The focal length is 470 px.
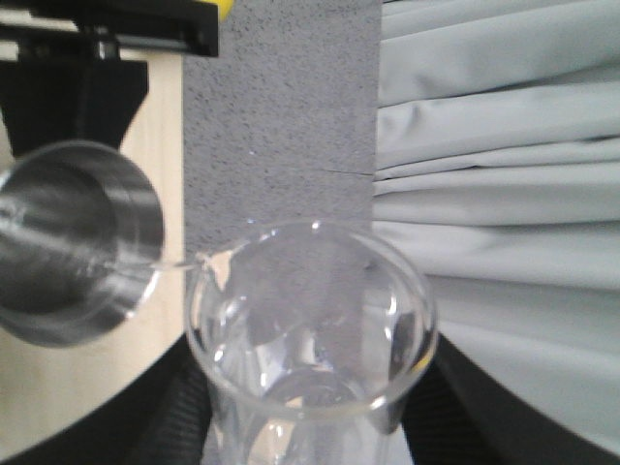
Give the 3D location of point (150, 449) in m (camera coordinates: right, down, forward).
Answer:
(-0.023, 0.032, 0.068)

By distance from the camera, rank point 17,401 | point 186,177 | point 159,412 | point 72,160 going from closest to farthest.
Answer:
point 159,412 < point 72,160 < point 17,401 < point 186,177

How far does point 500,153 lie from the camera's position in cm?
49.8

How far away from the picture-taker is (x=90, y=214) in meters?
0.12

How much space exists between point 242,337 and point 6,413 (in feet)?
0.62

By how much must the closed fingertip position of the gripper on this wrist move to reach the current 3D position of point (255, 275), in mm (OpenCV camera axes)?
(-15, -19, 1)

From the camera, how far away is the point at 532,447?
65 mm

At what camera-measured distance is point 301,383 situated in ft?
0.45

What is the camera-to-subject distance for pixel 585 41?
0.46 meters

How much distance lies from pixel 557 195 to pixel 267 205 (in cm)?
28.8

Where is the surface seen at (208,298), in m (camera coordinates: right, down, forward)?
(-0.024, 0.017, 0.108)

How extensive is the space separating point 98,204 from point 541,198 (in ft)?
1.52

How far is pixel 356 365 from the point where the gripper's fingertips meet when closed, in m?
0.02

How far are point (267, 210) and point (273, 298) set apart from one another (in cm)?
30.2

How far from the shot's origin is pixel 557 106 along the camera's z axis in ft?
1.57

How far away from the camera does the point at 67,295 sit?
0.12m

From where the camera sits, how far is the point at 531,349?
495mm

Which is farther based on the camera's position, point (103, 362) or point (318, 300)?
point (103, 362)

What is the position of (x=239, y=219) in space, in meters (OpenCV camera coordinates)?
(-0.061, -0.003, 0.394)

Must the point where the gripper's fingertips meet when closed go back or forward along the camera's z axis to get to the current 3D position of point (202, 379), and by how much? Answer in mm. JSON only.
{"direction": "back", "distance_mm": 22}

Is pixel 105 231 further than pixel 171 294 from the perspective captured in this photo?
No

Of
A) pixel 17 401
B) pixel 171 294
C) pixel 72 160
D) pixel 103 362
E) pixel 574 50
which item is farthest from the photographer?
pixel 574 50

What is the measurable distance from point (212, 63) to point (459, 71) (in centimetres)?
30.1

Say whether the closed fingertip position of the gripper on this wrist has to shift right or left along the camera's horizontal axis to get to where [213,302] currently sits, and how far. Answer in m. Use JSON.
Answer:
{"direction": "left", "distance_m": 0.024}

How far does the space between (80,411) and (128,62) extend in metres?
0.22

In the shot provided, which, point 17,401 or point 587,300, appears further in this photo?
point 587,300

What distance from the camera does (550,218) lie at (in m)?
0.49
